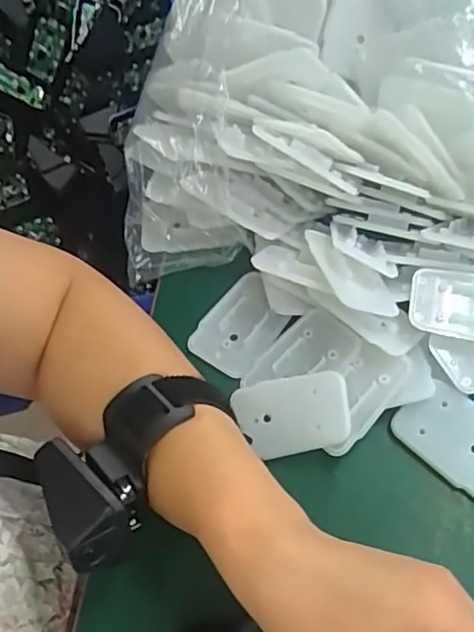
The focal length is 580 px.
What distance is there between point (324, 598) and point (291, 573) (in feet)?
0.050

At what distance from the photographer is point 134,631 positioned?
0.915 feet

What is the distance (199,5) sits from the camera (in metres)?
0.399

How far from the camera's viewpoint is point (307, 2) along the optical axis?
0.381 meters

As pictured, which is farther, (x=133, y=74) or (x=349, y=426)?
(x=133, y=74)

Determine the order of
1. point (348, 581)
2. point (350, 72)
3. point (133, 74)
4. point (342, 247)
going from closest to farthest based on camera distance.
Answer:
point (348, 581)
point (342, 247)
point (350, 72)
point (133, 74)

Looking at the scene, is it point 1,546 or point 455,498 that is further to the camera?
point 1,546

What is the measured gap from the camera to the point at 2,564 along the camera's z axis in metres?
0.327

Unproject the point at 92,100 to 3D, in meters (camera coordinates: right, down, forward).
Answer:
(-0.138, -0.206, 0.647)

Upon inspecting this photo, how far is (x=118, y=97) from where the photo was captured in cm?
64.7

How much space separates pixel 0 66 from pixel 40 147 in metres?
0.077

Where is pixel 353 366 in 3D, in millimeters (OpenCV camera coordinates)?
(68, 30, 325)

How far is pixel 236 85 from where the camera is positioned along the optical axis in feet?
1.247

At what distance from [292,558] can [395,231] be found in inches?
8.73

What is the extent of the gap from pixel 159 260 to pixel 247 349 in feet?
0.293

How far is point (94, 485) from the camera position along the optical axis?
0.831 ft

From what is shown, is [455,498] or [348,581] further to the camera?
[455,498]

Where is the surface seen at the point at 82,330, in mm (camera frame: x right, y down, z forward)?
(-73, 10, 292)

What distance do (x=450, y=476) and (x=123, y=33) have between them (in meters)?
0.565

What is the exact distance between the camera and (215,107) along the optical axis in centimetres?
38.2

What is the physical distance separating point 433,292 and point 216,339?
13.2 cm

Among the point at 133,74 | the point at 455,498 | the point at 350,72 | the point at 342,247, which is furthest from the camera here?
the point at 133,74

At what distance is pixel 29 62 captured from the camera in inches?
26.05
